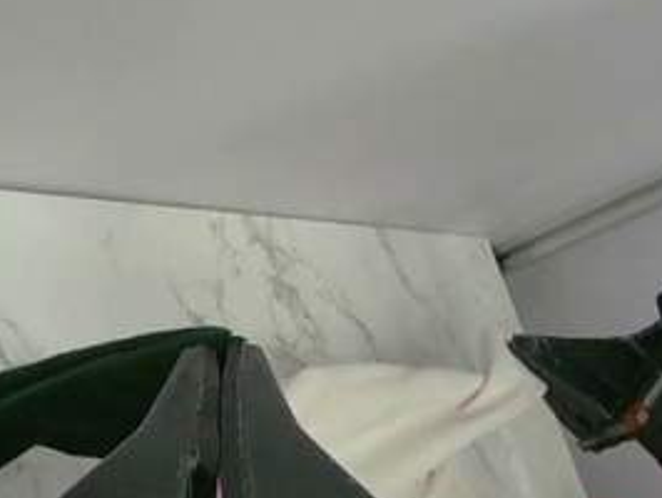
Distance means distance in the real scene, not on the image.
Q: Between the spot at (195, 369) and the spot at (498, 11), how far is it?
A: 16.5 inches
Q: What's the spatial distance between the spot at (446, 362) and the spot at (536, 68)?
A: 11.6 inches
Q: I'd like to know which is nearer the camera: the spot at (498, 11) or the spot at (459, 197).
A: the spot at (498, 11)
